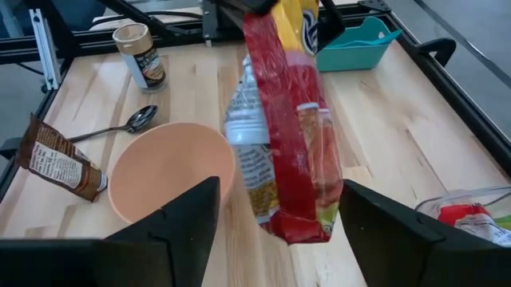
How far is the packet located at <288, 136> from the end effector fingertips?
a. 0.2 inches b. 0.4 inches c. 0.7 inches d. 1.2 inches
d.
